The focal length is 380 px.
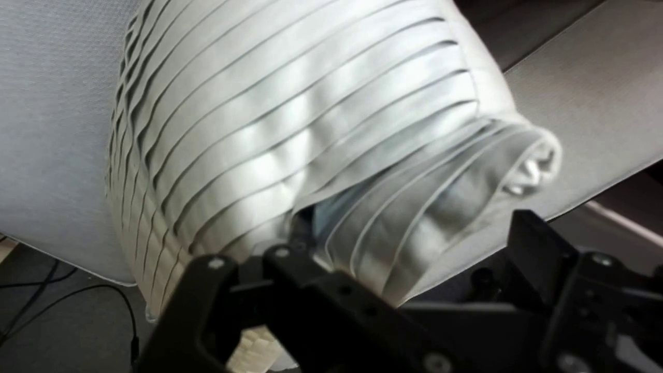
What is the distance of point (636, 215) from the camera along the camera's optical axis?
1.15m

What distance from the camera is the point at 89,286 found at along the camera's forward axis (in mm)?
1132

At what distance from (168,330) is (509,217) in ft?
1.27

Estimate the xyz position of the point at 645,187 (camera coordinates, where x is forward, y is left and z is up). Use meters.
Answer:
(1.178, -0.962, 0.000)

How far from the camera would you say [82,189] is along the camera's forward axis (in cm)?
42.4

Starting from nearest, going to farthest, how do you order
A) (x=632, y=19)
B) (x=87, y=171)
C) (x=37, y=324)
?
(x=632, y=19) < (x=87, y=171) < (x=37, y=324)

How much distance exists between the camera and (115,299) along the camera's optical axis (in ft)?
3.88

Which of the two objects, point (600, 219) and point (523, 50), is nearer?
point (523, 50)

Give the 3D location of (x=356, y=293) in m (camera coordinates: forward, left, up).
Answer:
(0.091, -0.005, -0.025)

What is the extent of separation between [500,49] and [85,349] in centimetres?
152.9

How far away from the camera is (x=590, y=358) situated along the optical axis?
0.07 meters

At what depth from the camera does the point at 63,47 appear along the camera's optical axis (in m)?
0.33

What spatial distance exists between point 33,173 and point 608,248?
1.38 metres

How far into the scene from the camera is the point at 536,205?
42.7cm

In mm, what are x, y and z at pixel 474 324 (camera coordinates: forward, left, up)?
(90, -33, -33)

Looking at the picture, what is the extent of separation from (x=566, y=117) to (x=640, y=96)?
7.0 centimetres

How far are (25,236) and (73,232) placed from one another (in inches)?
2.07

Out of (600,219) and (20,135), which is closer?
(20,135)

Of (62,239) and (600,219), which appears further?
(600,219)

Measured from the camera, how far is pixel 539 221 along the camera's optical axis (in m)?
0.14

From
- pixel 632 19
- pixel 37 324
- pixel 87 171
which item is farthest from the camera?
pixel 37 324

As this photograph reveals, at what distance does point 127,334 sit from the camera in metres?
1.28

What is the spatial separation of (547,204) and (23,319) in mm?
1445
